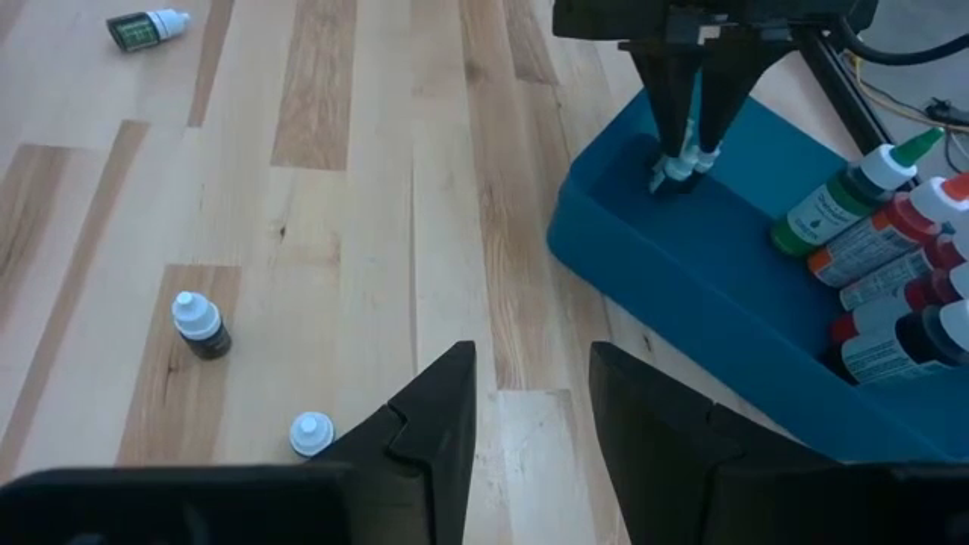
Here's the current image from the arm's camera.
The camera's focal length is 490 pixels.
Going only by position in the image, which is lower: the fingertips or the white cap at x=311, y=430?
the white cap at x=311, y=430
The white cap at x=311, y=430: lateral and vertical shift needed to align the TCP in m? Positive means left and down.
(+0.080, +0.071)
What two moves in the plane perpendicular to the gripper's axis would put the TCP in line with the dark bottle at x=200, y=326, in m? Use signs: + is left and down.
(+0.137, +0.041)
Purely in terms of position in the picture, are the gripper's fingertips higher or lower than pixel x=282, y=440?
higher
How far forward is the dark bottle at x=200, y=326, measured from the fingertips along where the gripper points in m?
0.099
